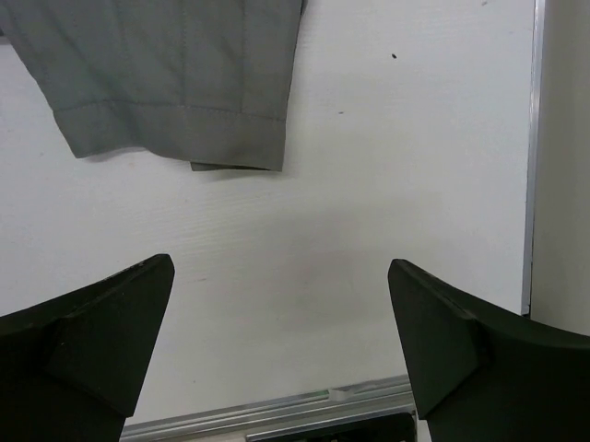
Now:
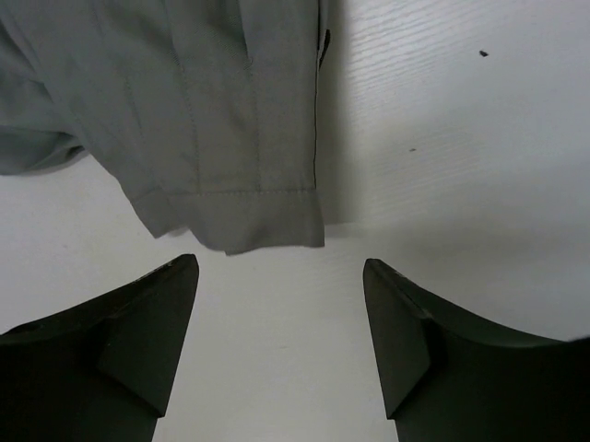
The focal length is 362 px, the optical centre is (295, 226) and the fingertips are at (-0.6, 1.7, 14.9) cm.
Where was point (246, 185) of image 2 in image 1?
[230, 106]
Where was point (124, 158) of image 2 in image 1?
[67, 59]
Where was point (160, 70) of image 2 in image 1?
out of view
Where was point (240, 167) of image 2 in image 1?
[225, 88]
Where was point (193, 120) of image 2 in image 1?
[184, 36]
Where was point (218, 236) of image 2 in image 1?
[198, 148]
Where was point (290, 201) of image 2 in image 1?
[265, 128]
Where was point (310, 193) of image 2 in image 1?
[283, 125]
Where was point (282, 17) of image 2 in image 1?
out of view
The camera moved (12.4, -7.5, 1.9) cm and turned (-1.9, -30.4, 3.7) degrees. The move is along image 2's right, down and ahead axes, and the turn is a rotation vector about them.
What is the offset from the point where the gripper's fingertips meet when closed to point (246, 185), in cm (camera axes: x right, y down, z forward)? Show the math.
Same point in image 1: (230, 106)
Lens distortion: small
With the camera's turn undone = (230, 106) rotated by (1.9, 30.4, -3.7) degrees = (420, 85)
Shift in x = 420 - 246 = 174 px
Pixels from centre = 420 - 295 = 125 px
Depth = (focal length * move right - pixels from centre * move ahead) / shift = (362 * 12.4 - 125 * 1.9) / 174 = (4488.8 - 237.5) / 174 = 4251.3 / 174 = 24.4 cm
Right of the camera = (x - centre x) * depth / focal length = (246 - 295) * 24.4 / 362 = -3.3 cm
Down from the camera = (y - centre y) * depth / focal length = (185 - 226) * 24.4 / 362 = -2.8 cm
Offset = (right, down, depth) - fingertips = (-3.3, -2.8, 24.4) - (-0.6, 1.7, 14.9) = (-2.7, -4.5, 9.5) cm
Between the fingers? no
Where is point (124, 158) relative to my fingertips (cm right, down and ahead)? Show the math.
Same point in image 1: (67, 59)
Lens distortion: small
With the camera's turn undone = (67, 59) rotated by (1.9, 30.4, -3.7) degrees = (273, 80)
Shift in x = 273 - 124 = 149 px
Pixels from centre = 273 - 295 = -22 px
Depth = (focal length * move right - pixels from centre * move ahead) / shift = (362 * 12.4 - (-22) * 1.9) / 149 = (4488.8 - (-41.8)) / 149 = 4530.6 / 149 = 30.4 cm
Right of the camera = (x - centre x) * depth / focal length = (124 - 295) * 30.4 / 362 = -14.4 cm
Down from the camera = (y - centre y) * depth / focal length = (158 - 226) * 30.4 / 362 = -5.7 cm
Offset = (right, down, depth) - fingertips = (-14.4, -5.7, 30.4) - (-0.6, 1.7, 14.9) = (-13.8, -7.4, 15.5) cm
Between the fingers? no
